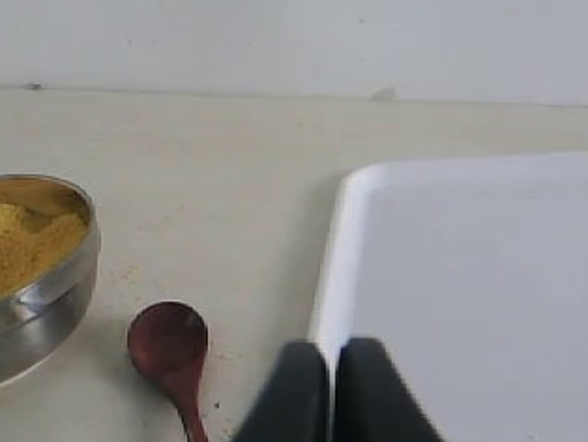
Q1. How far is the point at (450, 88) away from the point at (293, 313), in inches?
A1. 10.9 inches

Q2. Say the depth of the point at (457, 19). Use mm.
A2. 658 millimeters

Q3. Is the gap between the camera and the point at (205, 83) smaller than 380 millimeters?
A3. no

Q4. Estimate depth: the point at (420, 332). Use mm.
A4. 465 millimeters

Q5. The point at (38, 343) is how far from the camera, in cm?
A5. 45.1 centimeters

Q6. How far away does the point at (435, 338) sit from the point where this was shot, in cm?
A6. 45.9 centimeters

